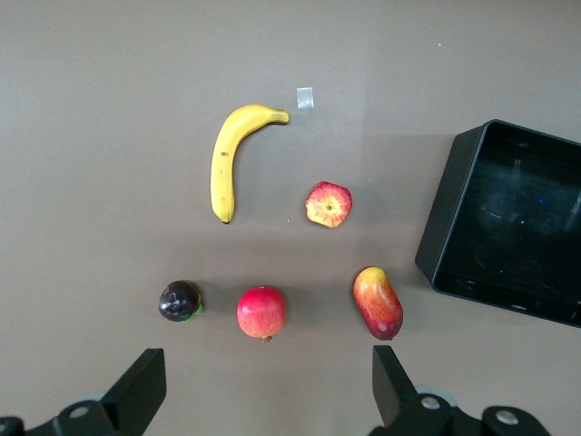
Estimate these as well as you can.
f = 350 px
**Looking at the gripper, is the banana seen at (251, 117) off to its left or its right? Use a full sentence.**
For alignment with the banana seen at (251, 117), the direction of travel is left.

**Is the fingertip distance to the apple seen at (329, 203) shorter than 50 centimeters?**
yep

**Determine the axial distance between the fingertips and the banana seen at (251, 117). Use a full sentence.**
The forward distance from the fingertips along the tool axis to the banana seen at (251, 117) is 36.1 centimeters.

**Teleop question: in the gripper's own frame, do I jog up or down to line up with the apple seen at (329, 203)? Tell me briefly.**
You'd move up.

